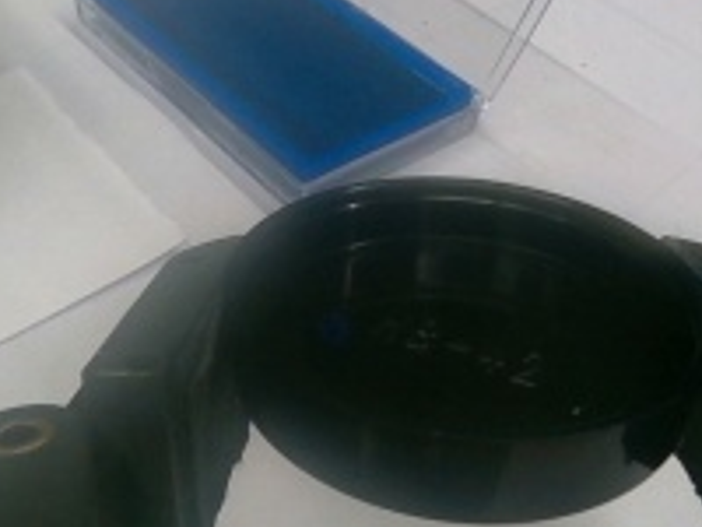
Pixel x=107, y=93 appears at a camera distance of 27.5cm.
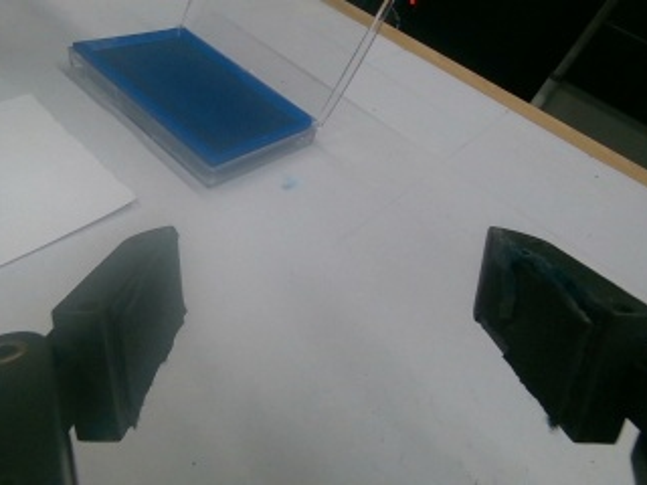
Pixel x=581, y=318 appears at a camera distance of 7.3cm.
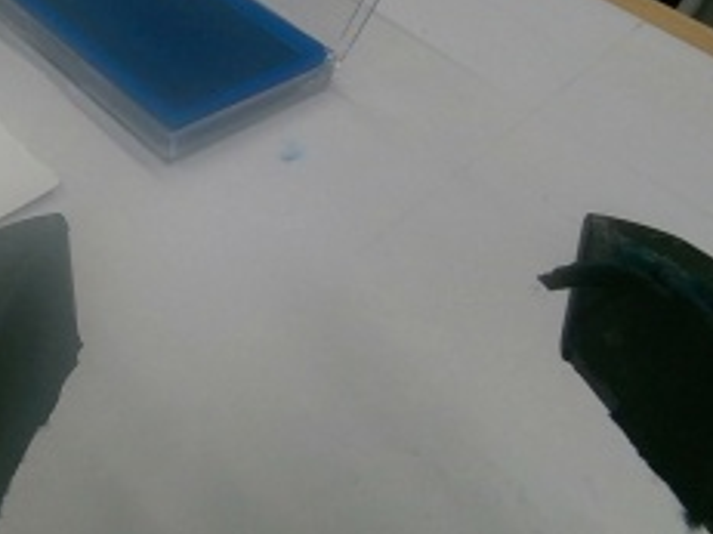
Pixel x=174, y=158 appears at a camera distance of 22.3cm.
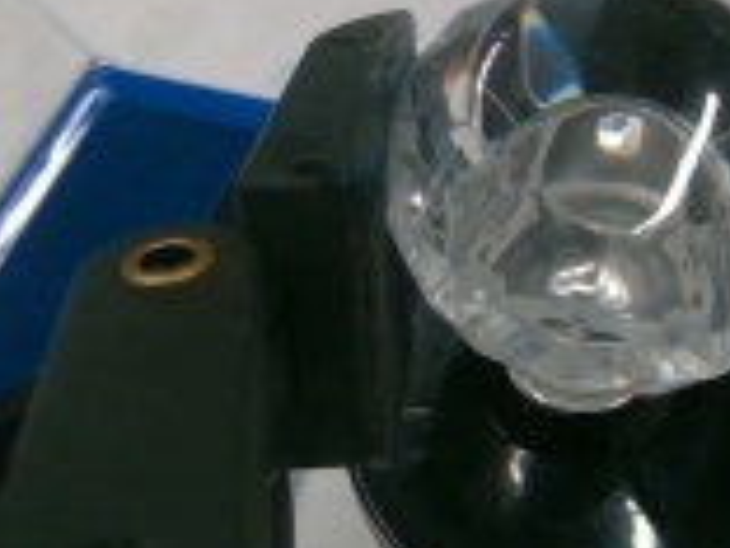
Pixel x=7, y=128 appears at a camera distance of 28.4cm.
